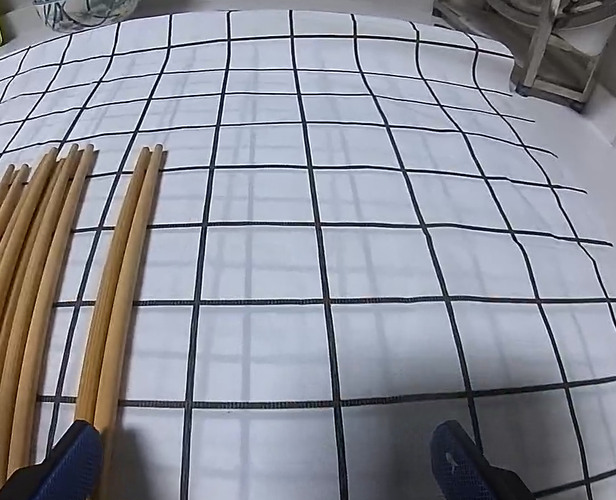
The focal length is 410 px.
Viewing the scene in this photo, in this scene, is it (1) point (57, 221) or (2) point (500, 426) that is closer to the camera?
(2) point (500, 426)

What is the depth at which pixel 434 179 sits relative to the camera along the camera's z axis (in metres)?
0.201

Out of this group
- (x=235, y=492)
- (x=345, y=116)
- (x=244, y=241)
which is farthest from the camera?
(x=345, y=116)

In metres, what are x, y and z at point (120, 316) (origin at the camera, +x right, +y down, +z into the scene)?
(-0.065, 0.022, 0.132)

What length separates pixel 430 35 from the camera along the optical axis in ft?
0.920

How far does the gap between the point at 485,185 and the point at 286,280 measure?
0.406 ft

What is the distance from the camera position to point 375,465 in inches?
4.34

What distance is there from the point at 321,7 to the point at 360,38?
168 millimetres

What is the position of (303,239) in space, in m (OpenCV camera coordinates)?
(-0.002, -0.004, 0.167)

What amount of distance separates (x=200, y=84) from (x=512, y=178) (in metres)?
0.201

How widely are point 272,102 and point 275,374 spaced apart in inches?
6.75

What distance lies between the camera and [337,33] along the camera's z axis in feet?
0.934

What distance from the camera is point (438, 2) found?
42.8 centimetres

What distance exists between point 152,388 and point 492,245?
0.153 metres

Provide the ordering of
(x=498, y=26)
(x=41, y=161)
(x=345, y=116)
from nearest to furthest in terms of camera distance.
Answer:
(x=41, y=161)
(x=345, y=116)
(x=498, y=26)

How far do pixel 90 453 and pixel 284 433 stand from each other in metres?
0.058

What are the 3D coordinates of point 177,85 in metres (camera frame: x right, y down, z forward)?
(-0.084, -0.114, 0.252)

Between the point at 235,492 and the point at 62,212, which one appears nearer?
the point at 235,492

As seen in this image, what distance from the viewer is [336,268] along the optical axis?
6.26 inches

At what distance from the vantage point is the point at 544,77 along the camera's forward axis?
0.971 ft

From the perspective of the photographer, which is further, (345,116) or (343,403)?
(345,116)

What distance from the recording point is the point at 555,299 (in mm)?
159

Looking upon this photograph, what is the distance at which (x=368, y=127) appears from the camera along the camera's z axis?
0.228 meters
